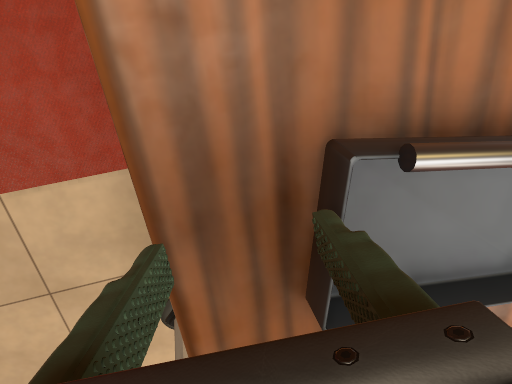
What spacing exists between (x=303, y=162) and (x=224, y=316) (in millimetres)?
131

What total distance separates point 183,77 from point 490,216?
0.256m

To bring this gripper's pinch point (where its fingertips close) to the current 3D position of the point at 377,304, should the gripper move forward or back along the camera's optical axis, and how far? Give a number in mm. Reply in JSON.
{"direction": "back", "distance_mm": 89}

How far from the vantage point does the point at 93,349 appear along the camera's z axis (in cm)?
10.1

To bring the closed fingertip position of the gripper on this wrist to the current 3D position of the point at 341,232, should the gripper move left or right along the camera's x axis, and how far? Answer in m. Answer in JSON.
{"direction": "right", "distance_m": 0.043}

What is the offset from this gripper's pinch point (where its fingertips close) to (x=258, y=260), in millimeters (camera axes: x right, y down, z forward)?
(9, 19, 63)

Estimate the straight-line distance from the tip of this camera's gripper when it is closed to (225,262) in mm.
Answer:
62

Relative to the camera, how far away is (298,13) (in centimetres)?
18.4

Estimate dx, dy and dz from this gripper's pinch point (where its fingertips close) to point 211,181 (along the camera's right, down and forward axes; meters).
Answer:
(-0.020, -0.036, 0.030)

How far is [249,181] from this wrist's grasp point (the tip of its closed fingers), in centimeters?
5.1

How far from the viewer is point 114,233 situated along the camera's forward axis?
40.68 inches

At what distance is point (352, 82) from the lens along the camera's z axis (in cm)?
20.7

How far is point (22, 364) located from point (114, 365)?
1.377 metres

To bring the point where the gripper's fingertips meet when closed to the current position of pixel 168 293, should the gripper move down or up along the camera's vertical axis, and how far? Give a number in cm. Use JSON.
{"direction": "down", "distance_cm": 2.0}

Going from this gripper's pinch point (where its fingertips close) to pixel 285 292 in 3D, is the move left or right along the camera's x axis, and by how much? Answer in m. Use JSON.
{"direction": "right", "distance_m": 0.030}

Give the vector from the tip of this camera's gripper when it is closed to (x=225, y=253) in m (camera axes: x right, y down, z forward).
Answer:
(-0.013, 0.012, 0.054)

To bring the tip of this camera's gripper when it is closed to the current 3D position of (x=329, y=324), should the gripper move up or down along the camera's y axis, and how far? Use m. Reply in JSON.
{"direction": "down", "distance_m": 0.064}

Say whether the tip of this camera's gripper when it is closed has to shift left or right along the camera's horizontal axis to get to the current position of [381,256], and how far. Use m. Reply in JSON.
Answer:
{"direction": "right", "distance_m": 0.050}

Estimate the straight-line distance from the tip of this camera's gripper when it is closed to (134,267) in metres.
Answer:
0.055

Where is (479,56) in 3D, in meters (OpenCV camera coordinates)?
(0.141, -0.086, 0.219)
